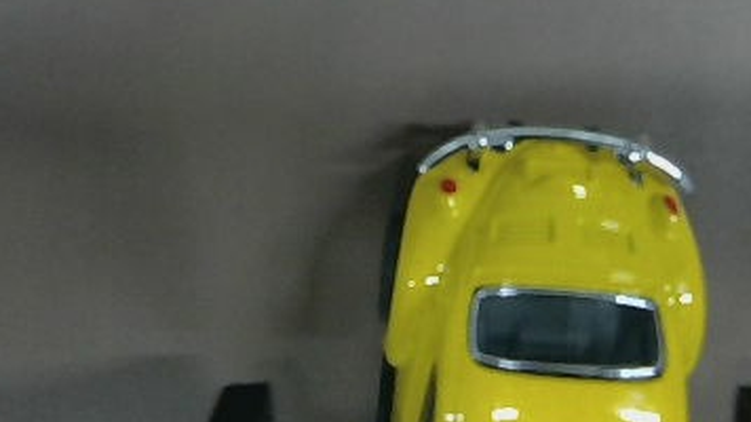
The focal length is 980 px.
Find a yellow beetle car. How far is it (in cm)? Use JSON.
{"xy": [549, 285], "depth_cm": 13.0}
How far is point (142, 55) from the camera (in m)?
0.16
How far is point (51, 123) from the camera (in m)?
0.16
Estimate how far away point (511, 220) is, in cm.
13.7
